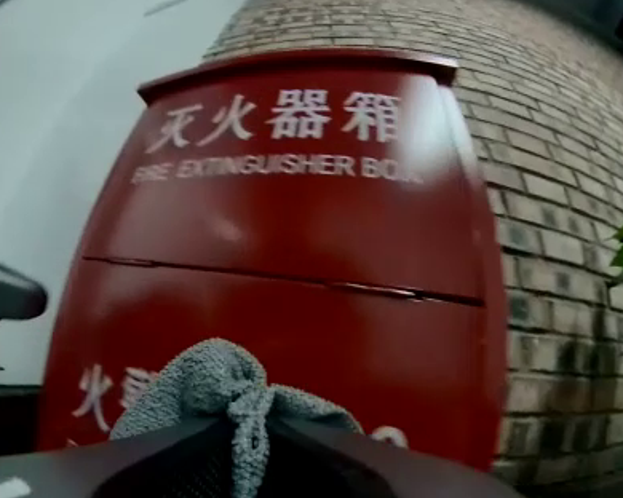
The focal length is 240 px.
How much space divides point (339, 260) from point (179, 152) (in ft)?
0.551

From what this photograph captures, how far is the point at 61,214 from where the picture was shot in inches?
12.59

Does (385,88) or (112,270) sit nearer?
(112,270)

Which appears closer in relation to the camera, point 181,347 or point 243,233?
point 181,347

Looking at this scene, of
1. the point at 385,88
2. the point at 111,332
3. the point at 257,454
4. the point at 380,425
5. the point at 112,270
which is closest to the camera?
the point at 257,454

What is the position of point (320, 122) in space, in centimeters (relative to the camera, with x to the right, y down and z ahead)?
(1.0, -10.2, 19.2)

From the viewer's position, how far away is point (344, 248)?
0.147 meters

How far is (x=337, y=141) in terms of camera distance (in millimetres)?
182

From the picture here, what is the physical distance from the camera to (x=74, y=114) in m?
0.357

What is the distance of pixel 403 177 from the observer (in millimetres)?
166

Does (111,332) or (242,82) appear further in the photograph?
(242,82)

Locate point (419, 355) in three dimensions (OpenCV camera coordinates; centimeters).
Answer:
(6.0, 5.4, 12.0)

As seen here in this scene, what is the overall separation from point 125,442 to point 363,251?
5.66 inches

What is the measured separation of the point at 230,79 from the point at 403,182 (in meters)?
0.213

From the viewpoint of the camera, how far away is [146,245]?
156 millimetres

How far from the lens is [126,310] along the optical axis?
135 millimetres

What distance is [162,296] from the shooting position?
13.9cm

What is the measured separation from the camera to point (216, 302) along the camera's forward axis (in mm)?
136

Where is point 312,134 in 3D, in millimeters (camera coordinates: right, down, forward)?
(3, -88, 186)

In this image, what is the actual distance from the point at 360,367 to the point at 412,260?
0.068 metres

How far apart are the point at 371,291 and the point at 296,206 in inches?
2.80

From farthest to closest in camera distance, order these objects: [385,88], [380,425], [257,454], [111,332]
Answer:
1. [385,88]
2. [111,332]
3. [380,425]
4. [257,454]

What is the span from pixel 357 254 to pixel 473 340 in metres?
0.082
